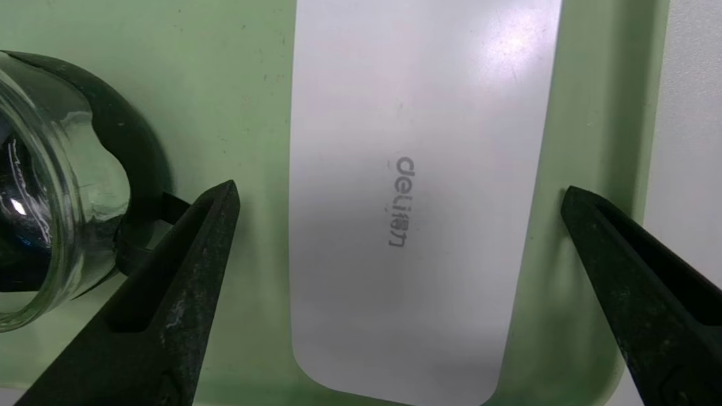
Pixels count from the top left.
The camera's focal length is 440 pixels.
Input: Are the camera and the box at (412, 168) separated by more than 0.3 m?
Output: No.
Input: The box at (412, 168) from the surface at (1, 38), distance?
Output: 0.148 m.
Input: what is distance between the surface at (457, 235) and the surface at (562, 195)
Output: 0.033 m.
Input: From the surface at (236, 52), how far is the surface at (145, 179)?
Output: 0.049 m.
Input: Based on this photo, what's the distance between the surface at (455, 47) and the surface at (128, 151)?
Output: 0.100 m.
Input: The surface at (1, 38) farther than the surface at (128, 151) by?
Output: 0.020 m.
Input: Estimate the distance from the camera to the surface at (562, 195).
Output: 0.127 m.
